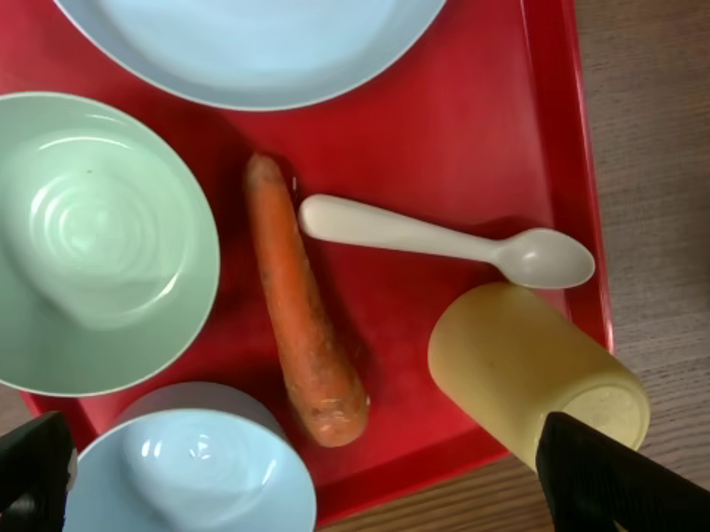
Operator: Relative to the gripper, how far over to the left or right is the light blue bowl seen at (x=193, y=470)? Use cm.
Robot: 6.5 cm to the left.
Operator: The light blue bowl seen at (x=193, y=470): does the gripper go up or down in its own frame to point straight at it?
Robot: Down.
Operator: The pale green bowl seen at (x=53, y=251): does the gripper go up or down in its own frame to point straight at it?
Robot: Down.
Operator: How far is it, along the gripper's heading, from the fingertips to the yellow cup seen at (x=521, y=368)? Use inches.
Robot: Approximately 3.6 in.
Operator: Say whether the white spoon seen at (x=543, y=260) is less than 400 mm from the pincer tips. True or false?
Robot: True.
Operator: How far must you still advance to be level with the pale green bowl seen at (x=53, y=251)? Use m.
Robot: Approximately 0.134 m.
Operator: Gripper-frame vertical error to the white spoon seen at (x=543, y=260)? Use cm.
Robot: 3.4 cm down.
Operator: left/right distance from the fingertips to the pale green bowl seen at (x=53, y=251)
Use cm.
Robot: 12.0 cm to the left.
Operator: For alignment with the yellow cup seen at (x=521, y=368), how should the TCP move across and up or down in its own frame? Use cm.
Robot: 9.0 cm to the right; 5.5 cm down.
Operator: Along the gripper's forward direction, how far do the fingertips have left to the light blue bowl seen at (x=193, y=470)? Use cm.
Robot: Approximately 12.0 cm.
